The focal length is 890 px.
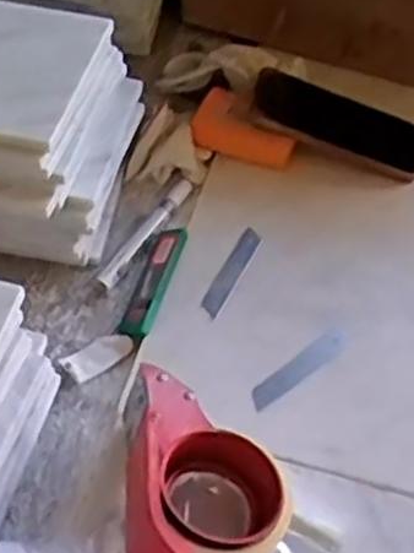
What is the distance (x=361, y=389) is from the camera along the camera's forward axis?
2.184 feet

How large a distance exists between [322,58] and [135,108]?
278 mm

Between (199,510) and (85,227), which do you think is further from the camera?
(85,227)

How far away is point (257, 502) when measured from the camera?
1.880 ft

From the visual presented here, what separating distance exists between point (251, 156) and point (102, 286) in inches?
7.74

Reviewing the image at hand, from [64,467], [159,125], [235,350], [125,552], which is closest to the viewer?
[125,552]

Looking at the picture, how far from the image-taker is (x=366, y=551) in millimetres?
586

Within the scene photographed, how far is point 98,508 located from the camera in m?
0.596

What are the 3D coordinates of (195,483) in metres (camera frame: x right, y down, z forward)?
(-0.008, 0.140, 0.601)

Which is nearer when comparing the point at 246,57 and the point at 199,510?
the point at 199,510

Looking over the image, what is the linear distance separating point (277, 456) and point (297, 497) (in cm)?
3.6

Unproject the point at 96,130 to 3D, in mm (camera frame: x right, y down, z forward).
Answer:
(-84, -110, 672)

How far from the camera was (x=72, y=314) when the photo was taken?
0.711 metres

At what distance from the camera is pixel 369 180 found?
2.664ft

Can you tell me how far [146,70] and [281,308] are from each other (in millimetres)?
312

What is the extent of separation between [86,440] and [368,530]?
20.4 cm

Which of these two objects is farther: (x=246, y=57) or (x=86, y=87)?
(x=246, y=57)

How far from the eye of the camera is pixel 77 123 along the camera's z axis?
2.097ft

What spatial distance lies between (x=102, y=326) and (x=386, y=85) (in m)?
0.409

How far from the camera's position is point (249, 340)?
69.8 centimetres

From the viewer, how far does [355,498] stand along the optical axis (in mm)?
606

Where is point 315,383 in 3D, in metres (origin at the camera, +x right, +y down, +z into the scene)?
(0.080, 0.079, 0.667)

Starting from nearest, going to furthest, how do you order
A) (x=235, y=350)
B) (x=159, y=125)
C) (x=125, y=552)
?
(x=125, y=552), (x=235, y=350), (x=159, y=125)
